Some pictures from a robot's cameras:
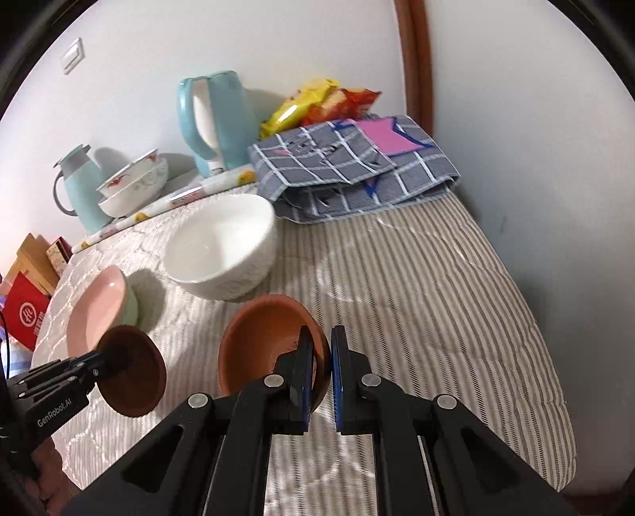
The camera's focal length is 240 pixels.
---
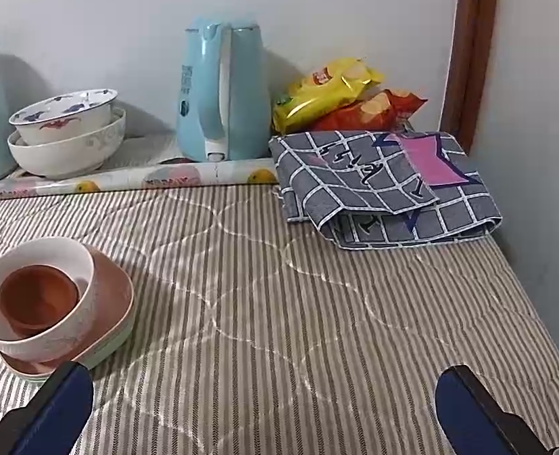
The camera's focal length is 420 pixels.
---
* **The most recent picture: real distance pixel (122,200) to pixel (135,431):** 334 mm
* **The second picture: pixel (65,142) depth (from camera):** 500 mm
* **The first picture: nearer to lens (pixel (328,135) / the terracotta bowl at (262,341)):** The terracotta bowl at (262,341)
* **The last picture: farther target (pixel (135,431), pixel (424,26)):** Pixel (424,26)
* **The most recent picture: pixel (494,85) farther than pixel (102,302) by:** 307 mm
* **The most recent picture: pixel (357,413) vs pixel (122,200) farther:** Pixel (122,200)
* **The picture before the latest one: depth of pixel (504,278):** 200 mm
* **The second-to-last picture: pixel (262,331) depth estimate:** 126 mm
